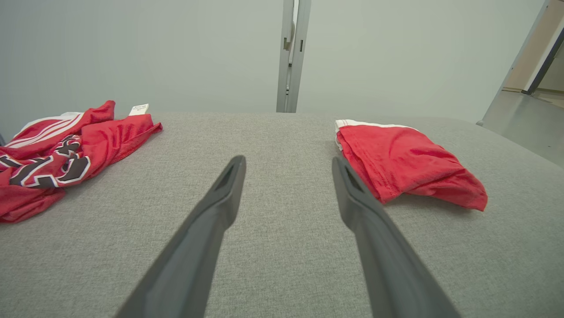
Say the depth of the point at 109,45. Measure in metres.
0.619 m
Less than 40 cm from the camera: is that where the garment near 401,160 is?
yep
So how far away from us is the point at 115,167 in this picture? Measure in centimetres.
27.9 cm
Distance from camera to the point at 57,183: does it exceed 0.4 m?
nope
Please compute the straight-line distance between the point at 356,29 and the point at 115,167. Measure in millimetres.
765 mm
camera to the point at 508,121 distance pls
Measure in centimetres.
188.9 cm
